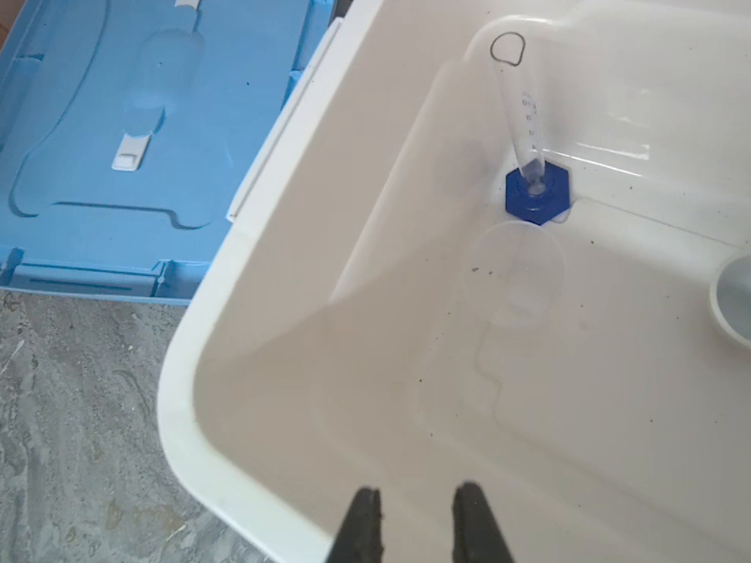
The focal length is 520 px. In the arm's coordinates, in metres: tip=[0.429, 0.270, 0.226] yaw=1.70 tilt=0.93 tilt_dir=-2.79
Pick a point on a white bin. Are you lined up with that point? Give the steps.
White bin: pixel (272, 327)
Where the gripper would land if it went straight down: (520, 485)
Error right in the image ≈ -0.071 m
Error up in the image ≈ 0.053 m
Image right, in the arm's axes = (cos(yaw), sin(yaw)) = (cos(1.70), sin(1.70)) = (-0.129, 0.992)
Image up, in the arm's axes = (-sin(yaw), cos(yaw)) = (-0.992, -0.129)
Move = error right * image right + error up * image up = -0.071 * (-0.129, 0.992) + 0.053 * (-0.992, -0.129) = (-0.043, -0.077) m
Target = tip + move = (0.429, 0.270) + (-0.043, -0.077) = (0.386, 0.193) m
Distance to move = sqrt((-0.043)^2 + (-0.077)^2) = 0.088 m
Lined up (within 0.02 m)? 0.088 >= 0.02, so no
